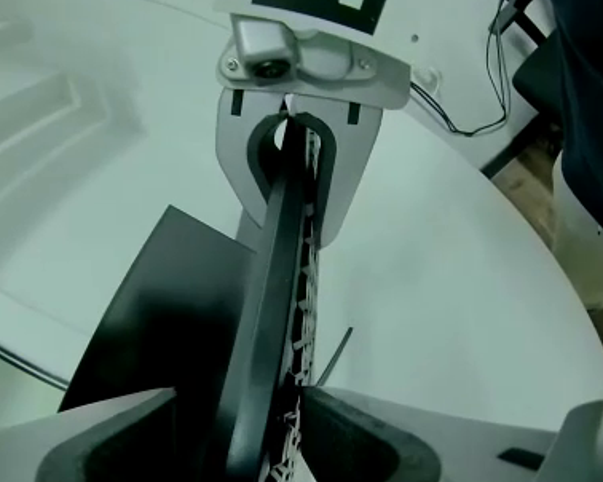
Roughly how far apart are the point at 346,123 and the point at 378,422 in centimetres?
14.3

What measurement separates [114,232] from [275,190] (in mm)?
669

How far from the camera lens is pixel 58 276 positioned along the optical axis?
39.1 centimetres

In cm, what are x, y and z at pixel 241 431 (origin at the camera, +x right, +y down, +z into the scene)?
(-1.9, 6.9, 7.0)

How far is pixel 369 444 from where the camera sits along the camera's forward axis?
0.205ft

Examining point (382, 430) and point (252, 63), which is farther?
point (252, 63)

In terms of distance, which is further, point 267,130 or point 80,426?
point 267,130

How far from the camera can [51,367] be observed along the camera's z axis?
0.278m

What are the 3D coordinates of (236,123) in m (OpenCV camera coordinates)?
(-0.036, -0.072, 0.137)

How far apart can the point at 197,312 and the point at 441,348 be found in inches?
15.60

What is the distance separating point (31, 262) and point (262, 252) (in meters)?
0.673

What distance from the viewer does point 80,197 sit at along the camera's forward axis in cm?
54.7

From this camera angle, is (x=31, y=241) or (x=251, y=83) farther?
(x=31, y=241)

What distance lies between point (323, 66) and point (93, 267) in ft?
2.167

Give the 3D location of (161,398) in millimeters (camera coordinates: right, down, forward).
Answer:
(-57, 67, 77)

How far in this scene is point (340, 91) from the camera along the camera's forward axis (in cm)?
12.4

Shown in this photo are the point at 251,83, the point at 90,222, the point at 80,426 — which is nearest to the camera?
the point at 80,426

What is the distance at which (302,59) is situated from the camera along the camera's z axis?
10.9 centimetres

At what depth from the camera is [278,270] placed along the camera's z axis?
115 mm

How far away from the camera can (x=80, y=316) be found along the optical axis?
379 millimetres

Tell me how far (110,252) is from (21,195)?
360mm

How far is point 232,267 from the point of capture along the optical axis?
0.476m

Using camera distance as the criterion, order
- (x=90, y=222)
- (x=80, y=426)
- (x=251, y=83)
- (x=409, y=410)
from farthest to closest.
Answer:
(x=90, y=222) > (x=251, y=83) > (x=409, y=410) > (x=80, y=426)
